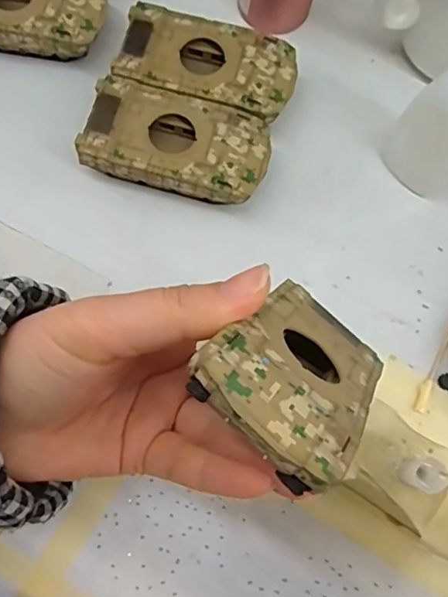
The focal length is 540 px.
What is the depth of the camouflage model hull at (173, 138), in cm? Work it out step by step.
Edge pixels: (88, 119), (267, 167)
True size ≈ 10.2 cm
Size in the image = √((267 − 88)² + (167 − 119)²) = 185 px
Distance from the camera = focal length × true size ÷ size in the image = 540 × 10.2 ÷ 185 = 29.8 cm
